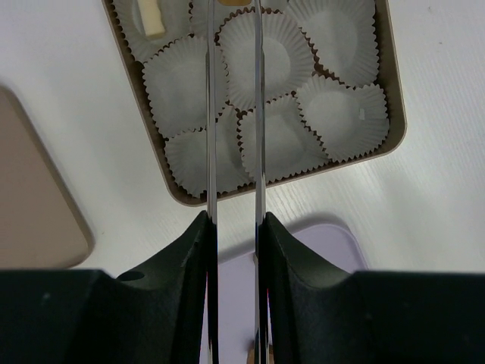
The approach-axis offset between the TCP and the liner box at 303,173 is 7.9 centimeters.
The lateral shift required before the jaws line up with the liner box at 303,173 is 5.3 centimeters to the right.
